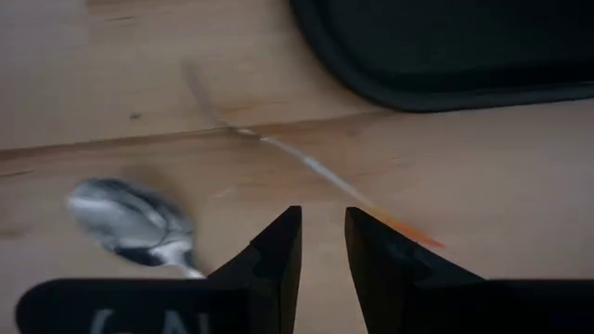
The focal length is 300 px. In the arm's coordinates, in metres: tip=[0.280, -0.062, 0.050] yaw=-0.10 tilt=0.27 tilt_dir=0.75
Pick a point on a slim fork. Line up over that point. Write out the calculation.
Slim fork: at (326, 173)
Spot straight below the gripper: (298, 188)
Offset right in the picture ≈ 0.016 m
Offset up in the picture ≈ 0.008 m
Picture right, in the arm's axes = (cos(yaw), sin(yaw)) = (cos(-0.10), sin(-0.10)) = (0.995, -0.100)
Picture up, in the arm's axes = (-sin(yaw), cos(yaw)) = (0.100, 0.995)
Move = offset right × picture right + offset up × picture up = 0.016 × (0.995, -0.100) + 0.008 × (0.100, 0.995) = (0.017, 0.006) m
New position = tip + move = (0.280, -0.062) + (0.017, 0.006) = (0.297, -0.056) m
Distance to move = √(0.017² + 0.006²) = 0.018 m
Already lined up (within 0.02 m)? 0.018 < 0.02, so yes
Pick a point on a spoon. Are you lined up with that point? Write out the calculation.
Spoon: at (130, 223)
Spot straight below the gripper: (298, 188)
Offset right in the picture ≈ -0.088 m
Offset up in the picture ≈ -0.014 m
Picture right, in the arm's axes = (cos(yaw), sin(yaw)) = (cos(-0.10), sin(-0.10)) = (0.995, -0.100)
Picture up, in the arm's axes = (-sin(yaw), cos(yaw)) = (0.100, 0.995)
Move = offset right × picture right + offset up × picture up = -0.088 × (0.995, -0.100) + (-0.014) × (0.100, 0.995) = (-0.089, -0.005) m
New position = tip + move = (0.280, -0.062) + (-0.089, -0.005) = (0.191, -0.067) m
Distance to move = √((-0.089)² + (-0.005)²) = 0.089 m
Lined up (within 0.02 m)? 0.089 ≥ 0.02, so no
